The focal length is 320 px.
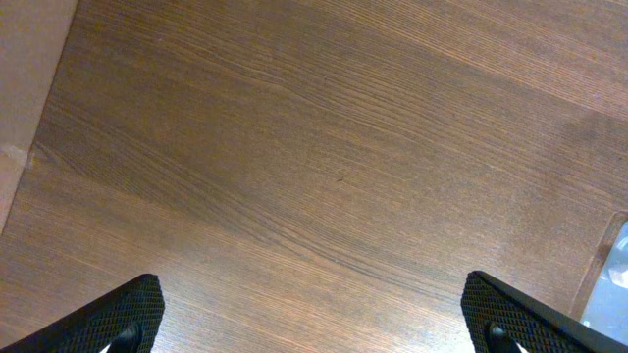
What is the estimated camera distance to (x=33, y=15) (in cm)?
37.2

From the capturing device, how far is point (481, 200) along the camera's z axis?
0.366 m

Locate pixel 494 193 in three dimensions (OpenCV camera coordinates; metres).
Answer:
(0.206, 0.019, 0.365)

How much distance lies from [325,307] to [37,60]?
44.8 centimetres

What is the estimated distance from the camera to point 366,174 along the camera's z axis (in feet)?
1.208

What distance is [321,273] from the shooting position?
0.371 meters

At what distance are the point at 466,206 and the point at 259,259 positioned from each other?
24.8 centimetres

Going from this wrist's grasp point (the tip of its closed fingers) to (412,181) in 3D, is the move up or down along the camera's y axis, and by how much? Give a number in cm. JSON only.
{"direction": "up", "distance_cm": 2.9}

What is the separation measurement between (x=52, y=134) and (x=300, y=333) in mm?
378

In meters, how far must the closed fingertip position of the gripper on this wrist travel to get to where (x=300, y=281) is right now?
0.291

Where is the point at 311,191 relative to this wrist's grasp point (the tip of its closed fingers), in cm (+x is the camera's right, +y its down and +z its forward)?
(-0.4, -1.7, 27.5)

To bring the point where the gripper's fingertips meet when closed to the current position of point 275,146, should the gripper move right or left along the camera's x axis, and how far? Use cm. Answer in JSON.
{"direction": "left", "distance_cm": 4.6}

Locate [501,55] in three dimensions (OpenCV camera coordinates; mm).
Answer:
(214, -140, 362)

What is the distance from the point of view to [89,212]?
37.6 centimetres

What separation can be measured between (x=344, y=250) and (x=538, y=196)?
0.232 metres

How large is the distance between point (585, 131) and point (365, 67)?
0.864ft

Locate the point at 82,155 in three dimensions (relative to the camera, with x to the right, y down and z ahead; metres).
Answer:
(-0.277, -0.026, 0.375)

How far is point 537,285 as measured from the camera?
1.202ft

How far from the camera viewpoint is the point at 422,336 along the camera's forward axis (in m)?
0.371

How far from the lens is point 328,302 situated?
372mm

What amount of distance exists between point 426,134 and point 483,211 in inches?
4.34

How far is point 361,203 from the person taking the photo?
36.9cm
